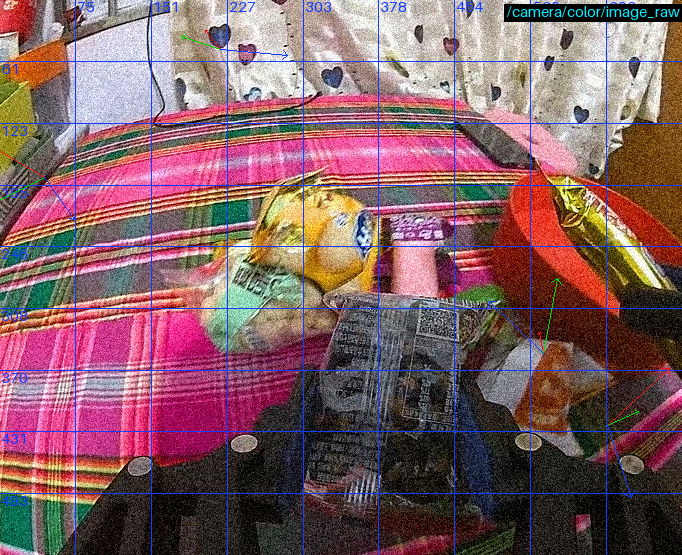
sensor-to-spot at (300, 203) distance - 206 millimeters
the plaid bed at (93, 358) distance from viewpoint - 205 millimeters
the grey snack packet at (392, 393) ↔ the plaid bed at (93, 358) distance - 219 millimeters
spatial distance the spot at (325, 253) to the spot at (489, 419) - 131 millimeters
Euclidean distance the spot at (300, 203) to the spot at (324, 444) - 141 millimeters
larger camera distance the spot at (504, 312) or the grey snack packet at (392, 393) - The spot at (504, 312)
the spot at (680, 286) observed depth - 102 millimeters
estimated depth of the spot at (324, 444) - 102 millimeters
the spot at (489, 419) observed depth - 83 millimeters
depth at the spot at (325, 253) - 195 millimeters
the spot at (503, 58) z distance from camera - 679 millimeters
